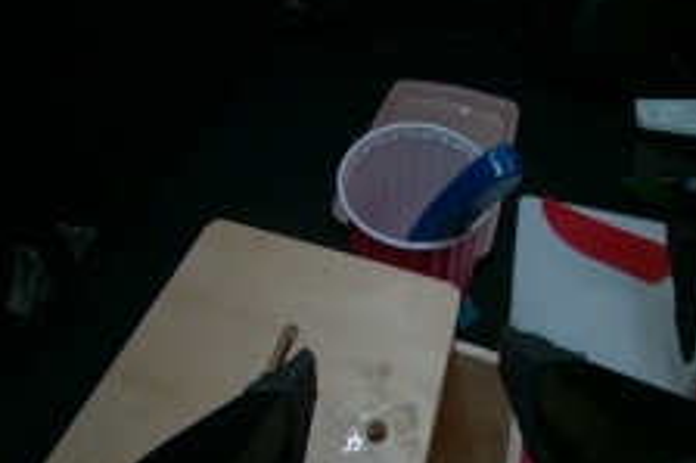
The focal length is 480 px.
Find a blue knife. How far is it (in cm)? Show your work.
Pixel: (473, 181)
Opposite edges: (424, 243), (514, 153)
Apparent size = sqrt((514 - 424)**2 + (243 - 153)**2) = 127 px
Actual size ~ 5.7 cm
Depth = focal length * actual size / apparent size = 480 * 5.7 / 127 = 21.5 cm
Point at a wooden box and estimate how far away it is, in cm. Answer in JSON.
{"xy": [337, 377], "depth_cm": 19.2}
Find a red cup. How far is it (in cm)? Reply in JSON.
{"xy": [414, 191], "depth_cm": 31.3}
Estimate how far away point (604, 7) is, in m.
0.48
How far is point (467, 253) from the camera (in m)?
0.26
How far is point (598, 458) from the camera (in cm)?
9.3
